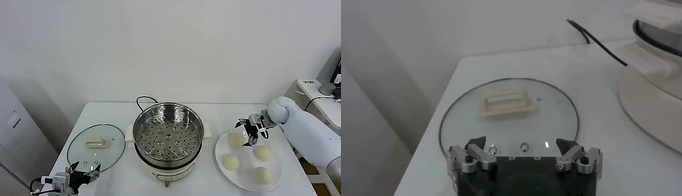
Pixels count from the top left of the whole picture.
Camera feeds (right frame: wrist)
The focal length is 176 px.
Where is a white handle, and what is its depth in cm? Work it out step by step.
Position in the image: (507, 103)
Edge pixels: (482, 104), (531, 98)
Size in pixels = √((531 − 482)² + (104 − 98)²) = 49 px
Real size ≈ 9.5 cm
Distance = focal length × real size ÷ size in pixels = 176 × 9.5 ÷ 49 = 34.1 cm
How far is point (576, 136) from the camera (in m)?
0.306
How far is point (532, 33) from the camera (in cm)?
57.8
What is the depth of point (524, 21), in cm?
55.3
